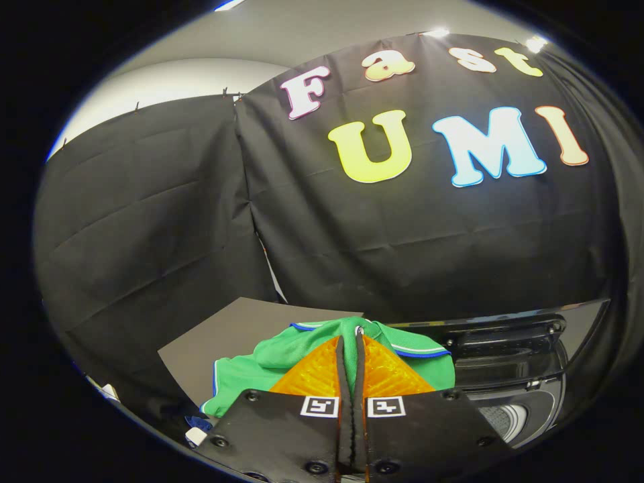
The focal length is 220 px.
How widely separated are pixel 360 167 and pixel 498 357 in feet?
2.729

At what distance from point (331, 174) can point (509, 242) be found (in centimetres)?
76.0

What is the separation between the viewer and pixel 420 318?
2.721ft

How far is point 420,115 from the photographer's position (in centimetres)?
64.1

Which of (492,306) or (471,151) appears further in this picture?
(492,306)

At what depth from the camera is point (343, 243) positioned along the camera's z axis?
3.064 ft

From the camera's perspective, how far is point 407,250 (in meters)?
0.792

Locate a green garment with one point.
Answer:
[268, 366]

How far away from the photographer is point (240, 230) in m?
0.998

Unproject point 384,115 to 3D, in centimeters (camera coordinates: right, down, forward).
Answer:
(22.2, -58.6, 71.6)

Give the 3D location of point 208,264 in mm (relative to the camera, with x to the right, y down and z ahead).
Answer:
(-504, 108, 872)

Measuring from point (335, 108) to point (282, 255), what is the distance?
82.2 centimetres

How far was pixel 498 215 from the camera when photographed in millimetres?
568

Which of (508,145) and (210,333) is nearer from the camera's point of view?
(210,333)

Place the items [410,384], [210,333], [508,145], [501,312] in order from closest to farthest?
[410,384]
[210,333]
[508,145]
[501,312]

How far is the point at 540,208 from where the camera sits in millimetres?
464

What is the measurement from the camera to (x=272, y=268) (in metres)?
1.080

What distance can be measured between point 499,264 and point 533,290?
221 millimetres

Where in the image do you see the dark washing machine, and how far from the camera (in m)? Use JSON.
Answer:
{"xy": [510, 356], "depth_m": 0.176}
